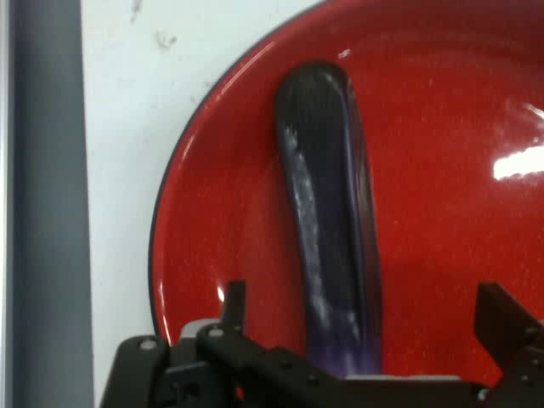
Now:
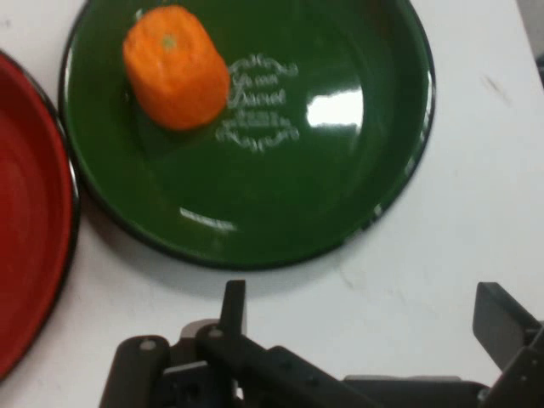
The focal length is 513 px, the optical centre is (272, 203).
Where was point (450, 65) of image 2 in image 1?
out of view
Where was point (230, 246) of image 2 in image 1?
out of view
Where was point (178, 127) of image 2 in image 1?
out of view
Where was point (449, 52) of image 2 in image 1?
out of view
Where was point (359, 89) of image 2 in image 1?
out of view
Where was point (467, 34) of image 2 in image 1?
out of view
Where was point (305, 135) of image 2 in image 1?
out of view
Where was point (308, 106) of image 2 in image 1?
out of view
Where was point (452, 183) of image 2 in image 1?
out of view
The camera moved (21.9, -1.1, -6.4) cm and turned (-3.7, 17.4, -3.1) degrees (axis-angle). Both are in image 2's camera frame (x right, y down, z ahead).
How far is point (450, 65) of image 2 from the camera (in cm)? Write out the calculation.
Match in image 1: out of view, so can't triangulate
Depth by eye ≈ 34.6 cm
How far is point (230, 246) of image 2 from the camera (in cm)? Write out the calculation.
Match in image 1: out of view, so can't triangulate
Depth by eye ≈ 29.9 cm
